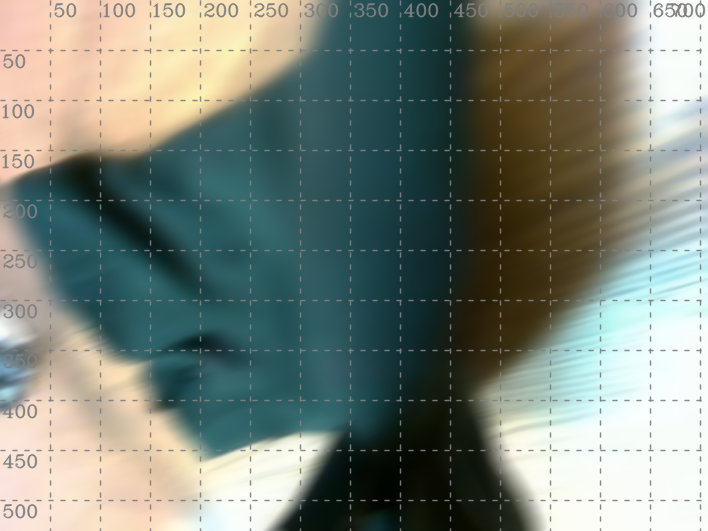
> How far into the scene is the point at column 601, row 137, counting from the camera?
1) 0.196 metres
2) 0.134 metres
2
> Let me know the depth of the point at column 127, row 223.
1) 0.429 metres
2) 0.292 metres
2
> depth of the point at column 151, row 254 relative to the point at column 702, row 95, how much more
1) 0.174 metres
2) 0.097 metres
1
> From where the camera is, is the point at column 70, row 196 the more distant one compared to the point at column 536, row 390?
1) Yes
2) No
1
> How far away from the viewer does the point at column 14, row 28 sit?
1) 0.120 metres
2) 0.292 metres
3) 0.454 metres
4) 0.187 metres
2
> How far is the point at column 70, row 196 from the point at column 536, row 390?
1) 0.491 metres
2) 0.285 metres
2
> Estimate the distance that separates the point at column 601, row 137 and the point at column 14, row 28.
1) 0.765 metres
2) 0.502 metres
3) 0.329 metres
3
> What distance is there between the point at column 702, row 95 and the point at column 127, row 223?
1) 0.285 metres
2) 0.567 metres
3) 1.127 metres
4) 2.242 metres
1
